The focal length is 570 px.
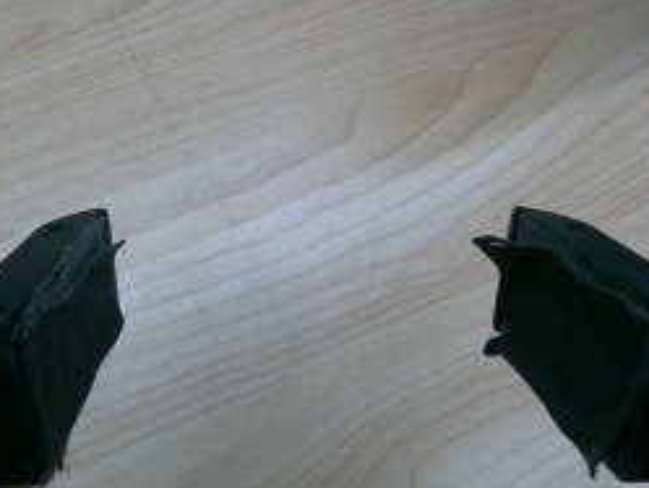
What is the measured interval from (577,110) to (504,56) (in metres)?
0.038

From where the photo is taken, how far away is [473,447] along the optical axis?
167 millimetres

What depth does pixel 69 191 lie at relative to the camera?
0.192 metres

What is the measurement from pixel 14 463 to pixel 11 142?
161 mm

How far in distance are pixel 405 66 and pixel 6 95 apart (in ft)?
0.524

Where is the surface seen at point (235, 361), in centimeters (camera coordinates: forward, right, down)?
(17.1, -2.7, 3.6)

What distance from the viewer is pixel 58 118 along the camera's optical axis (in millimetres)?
206

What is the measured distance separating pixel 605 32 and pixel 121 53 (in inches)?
8.23

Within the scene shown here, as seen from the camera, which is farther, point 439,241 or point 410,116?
point 410,116

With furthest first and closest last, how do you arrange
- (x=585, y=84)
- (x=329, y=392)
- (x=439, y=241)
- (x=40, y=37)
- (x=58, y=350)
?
1. (x=585, y=84)
2. (x=40, y=37)
3. (x=439, y=241)
4. (x=329, y=392)
5. (x=58, y=350)

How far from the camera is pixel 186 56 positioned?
229mm

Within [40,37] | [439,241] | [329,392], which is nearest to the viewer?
[329,392]

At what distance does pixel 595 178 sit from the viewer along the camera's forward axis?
0.221 meters

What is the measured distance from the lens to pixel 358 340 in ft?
0.586

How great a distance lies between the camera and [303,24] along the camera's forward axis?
0.245 m

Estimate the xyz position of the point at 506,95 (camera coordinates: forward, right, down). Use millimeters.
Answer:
(237, 73, -60)

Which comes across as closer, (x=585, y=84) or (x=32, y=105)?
(x=32, y=105)

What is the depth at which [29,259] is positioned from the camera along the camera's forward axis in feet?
0.275

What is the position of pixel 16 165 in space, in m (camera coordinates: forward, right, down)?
(0.194, -0.111, -0.028)

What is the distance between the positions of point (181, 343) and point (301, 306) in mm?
40

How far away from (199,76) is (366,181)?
8.0 centimetres

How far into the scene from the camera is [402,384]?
174mm

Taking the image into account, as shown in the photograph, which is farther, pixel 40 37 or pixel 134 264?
pixel 40 37
